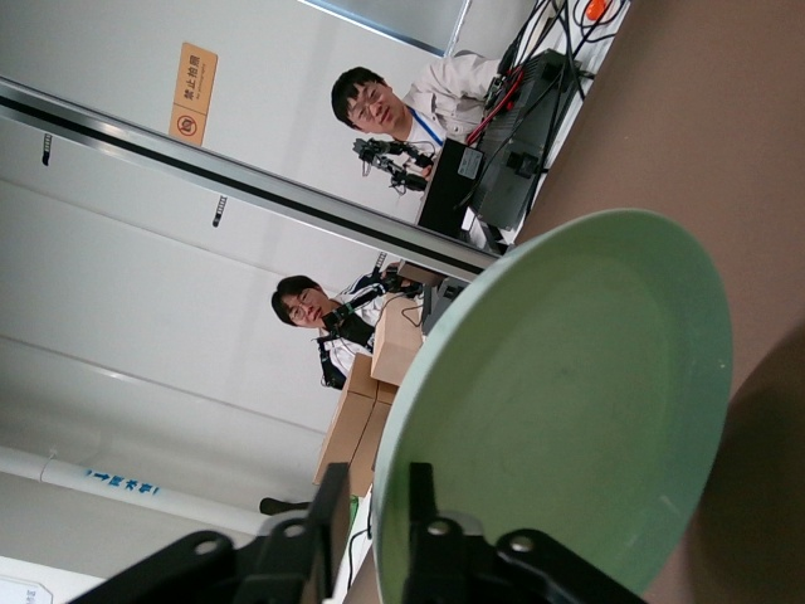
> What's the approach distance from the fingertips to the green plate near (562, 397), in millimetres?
33 millimetres.
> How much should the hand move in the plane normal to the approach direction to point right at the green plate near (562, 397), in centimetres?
7.3 centimetres right; 2.4 centimetres up.
